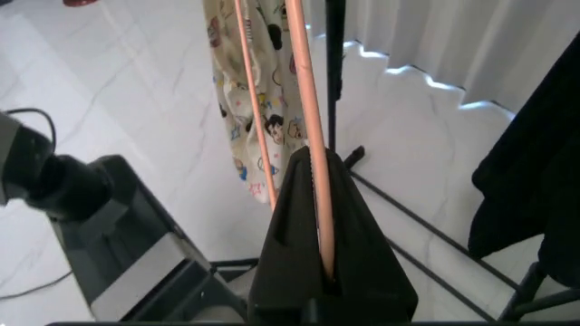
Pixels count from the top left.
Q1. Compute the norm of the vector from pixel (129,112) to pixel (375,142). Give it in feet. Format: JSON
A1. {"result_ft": 4.3}

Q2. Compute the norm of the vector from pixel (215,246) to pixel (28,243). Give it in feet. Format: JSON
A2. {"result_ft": 2.7}

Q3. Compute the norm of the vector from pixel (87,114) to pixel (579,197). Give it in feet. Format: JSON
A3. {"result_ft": 6.5}

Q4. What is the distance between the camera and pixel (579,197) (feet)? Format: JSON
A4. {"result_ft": 1.4}

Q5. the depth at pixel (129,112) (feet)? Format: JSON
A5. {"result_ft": 5.2}

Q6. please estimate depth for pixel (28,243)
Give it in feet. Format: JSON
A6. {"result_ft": 4.0}

